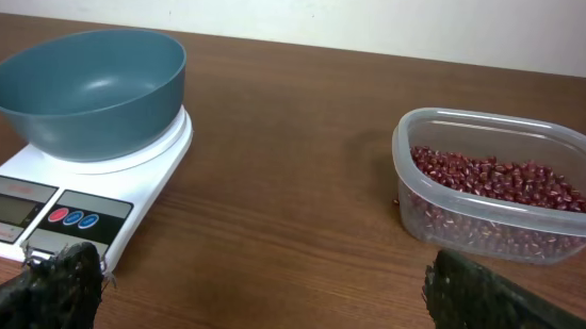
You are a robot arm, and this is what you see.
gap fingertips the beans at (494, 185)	26.5cm
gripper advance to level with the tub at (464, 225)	12.9cm
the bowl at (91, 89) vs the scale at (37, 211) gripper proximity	The scale
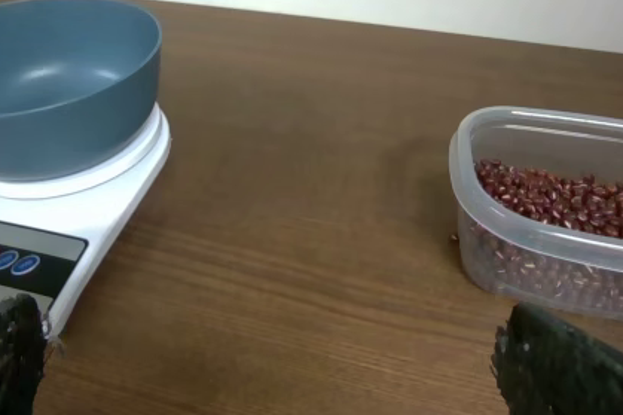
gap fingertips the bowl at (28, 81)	36.0cm
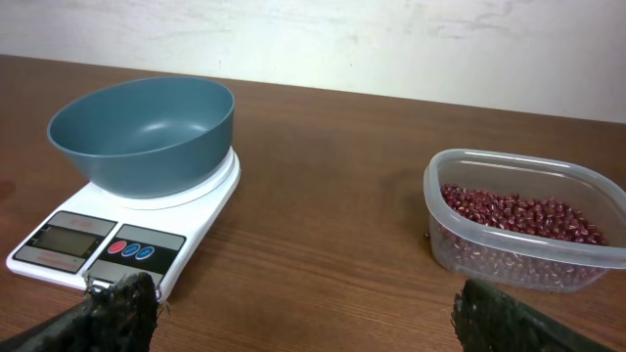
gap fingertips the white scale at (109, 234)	27.1cm
